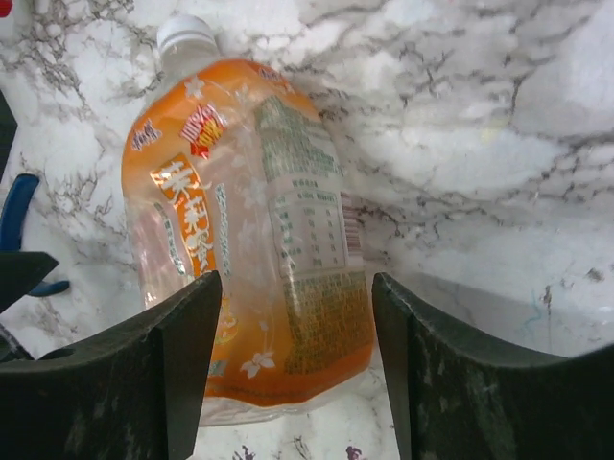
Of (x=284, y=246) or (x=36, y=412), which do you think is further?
(x=284, y=246)

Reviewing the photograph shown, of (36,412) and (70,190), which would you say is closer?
(36,412)

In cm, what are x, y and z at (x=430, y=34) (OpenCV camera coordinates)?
(4.8, -7.8, 14.7)

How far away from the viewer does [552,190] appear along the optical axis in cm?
13.0

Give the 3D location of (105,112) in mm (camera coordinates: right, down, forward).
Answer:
(-155, -91, 282)

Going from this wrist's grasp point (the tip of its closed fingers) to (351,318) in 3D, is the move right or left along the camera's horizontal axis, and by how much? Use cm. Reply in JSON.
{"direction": "right", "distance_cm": 2.1}

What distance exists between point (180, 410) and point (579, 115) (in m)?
0.16

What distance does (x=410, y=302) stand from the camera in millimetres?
107

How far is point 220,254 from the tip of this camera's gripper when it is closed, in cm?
3.5

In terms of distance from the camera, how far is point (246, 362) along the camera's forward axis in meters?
0.13

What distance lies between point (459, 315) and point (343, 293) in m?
0.05

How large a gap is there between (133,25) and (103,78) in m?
0.05

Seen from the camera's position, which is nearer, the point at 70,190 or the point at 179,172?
the point at 179,172

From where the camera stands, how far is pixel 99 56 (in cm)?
27.9

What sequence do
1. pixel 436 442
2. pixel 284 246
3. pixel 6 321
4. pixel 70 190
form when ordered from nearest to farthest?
pixel 436 442 → pixel 284 246 → pixel 70 190 → pixel 6 321

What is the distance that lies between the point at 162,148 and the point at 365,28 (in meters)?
0.10

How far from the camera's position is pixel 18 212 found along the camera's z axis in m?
0.38

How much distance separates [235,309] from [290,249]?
37mm

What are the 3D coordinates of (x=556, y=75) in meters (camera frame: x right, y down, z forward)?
(0.084, -0.054, 0.126)

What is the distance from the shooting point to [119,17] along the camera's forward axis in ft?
0.85

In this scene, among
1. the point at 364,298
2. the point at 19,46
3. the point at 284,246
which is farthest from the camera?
the point at 19,46

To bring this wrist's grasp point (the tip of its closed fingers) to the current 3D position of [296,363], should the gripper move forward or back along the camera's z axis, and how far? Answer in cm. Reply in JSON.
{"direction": "back", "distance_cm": 2.6}

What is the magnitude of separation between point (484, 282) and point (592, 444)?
0.12 metres

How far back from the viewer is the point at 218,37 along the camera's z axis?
0.666ft

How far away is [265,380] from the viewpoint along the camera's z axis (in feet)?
0.41

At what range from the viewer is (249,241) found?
0.465 feet

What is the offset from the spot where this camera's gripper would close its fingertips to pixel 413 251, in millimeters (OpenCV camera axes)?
(50, -11, 11)
